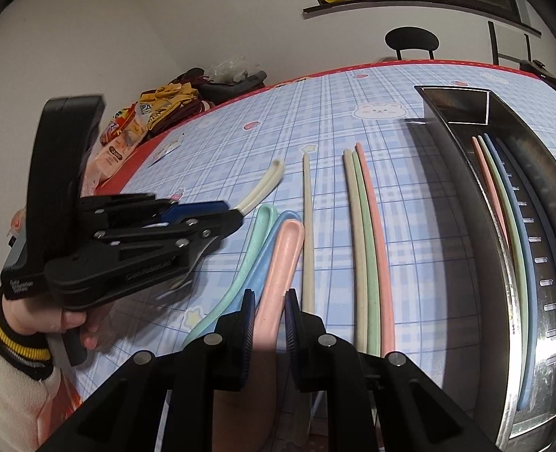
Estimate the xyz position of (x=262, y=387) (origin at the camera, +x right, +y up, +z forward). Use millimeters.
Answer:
(-7, -76, 91)

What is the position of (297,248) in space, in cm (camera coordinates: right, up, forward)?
(1.2, -1.4, 14.5)

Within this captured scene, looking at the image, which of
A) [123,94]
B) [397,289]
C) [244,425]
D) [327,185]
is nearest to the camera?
[244,425]

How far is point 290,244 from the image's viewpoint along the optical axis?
0.145 m

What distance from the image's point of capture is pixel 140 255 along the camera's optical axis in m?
0.107

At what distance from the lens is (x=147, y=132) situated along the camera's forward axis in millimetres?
710

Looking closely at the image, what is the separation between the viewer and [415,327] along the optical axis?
0.095 metres

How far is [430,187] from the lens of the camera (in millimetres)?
144

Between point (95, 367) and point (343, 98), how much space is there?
0.451 m

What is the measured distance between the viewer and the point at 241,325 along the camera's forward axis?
0.087 m

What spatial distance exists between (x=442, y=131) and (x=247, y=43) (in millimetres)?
1204

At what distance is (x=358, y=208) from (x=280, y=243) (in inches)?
2.29

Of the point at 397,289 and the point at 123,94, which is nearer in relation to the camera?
the point at 397,289

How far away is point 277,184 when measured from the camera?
0.689 ft

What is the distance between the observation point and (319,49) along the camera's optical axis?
903 millimetres

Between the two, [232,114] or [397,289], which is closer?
[397,289]

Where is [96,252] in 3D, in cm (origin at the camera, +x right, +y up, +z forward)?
(-9.1, -1.2, 9.0)

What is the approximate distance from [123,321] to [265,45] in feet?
4.142

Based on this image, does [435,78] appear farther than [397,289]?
Yes

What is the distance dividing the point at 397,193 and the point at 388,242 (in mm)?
44

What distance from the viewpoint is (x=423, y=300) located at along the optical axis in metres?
0.101

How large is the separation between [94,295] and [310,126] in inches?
10.67

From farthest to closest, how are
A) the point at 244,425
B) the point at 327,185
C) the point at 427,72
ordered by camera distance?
the point at 427,72 > the point at 327,185 > the point at 244,425
